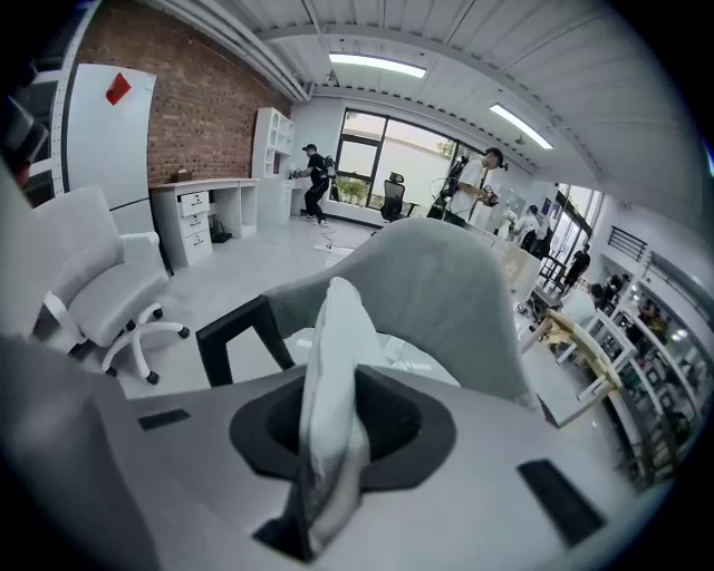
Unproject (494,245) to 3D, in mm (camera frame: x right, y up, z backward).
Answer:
(1229, 328, -1128)

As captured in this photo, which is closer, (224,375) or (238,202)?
(224,375)

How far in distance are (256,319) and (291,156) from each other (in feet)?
13.31

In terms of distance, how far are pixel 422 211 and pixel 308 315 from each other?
4050mm

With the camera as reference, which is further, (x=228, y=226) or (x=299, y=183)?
(x=299, y=183)

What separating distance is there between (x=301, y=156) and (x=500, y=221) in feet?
14.72

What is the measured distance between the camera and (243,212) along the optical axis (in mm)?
2022

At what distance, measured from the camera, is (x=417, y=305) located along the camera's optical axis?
0.32 meters

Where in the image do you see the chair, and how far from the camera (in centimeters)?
(436, 296), 29.6 centimeters

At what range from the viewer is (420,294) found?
312 mm

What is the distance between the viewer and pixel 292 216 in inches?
126.35

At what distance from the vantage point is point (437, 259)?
0.951ft

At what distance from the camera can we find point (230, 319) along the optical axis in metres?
0.20

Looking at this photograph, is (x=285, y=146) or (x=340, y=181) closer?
(x=285, y=146)

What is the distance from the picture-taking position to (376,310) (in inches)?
13.43

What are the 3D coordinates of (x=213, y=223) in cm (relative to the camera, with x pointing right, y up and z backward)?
(-176.8, 81.3, -181.0)

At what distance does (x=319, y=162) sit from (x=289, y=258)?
1.97 metres

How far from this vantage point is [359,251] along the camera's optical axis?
318 millimetres

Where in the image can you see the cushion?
(335, 375)
